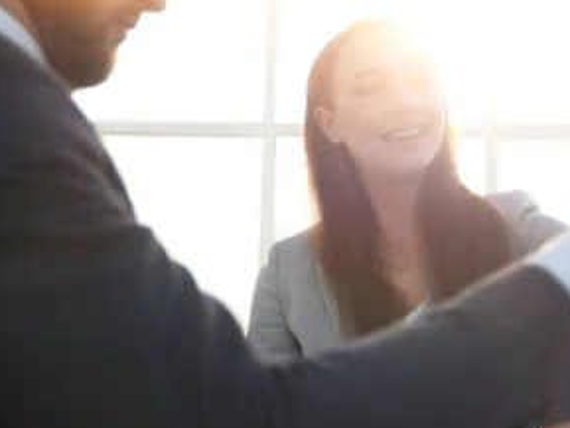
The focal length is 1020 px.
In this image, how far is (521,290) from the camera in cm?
59

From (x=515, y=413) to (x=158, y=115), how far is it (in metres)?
5.20

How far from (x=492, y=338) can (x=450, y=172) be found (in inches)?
52.3

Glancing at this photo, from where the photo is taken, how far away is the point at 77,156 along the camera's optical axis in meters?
0.57

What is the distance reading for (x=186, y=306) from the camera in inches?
21.6

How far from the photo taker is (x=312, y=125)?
1998 mm

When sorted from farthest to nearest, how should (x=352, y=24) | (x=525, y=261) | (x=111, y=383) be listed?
(x=352, y=24) → (x=525, y=261) → (x=111, y=383)

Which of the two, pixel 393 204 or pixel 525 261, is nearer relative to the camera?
pixel 525 261

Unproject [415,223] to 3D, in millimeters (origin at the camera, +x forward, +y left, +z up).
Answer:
(1861, -239, -19)

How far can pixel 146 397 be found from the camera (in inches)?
20.6

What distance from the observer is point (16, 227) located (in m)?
0.54

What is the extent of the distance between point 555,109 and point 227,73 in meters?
1.81

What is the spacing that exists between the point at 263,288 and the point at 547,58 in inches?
157

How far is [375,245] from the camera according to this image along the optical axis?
1861 millimetres

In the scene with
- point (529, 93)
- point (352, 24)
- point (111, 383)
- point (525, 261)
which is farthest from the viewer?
point (529, 93)

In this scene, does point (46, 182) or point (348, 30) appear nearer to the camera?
point (46, 182)

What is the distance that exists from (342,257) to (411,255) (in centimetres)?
14

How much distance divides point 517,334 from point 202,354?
0.59 ft

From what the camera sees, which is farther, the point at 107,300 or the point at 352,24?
the point at 352,24

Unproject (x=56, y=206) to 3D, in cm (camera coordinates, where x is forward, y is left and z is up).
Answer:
(54, 12, 0)

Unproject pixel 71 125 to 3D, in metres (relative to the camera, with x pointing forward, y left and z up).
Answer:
(0.58, 0.12, 0.05)

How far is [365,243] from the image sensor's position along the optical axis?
6.04 feet

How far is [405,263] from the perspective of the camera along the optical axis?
1.85 m
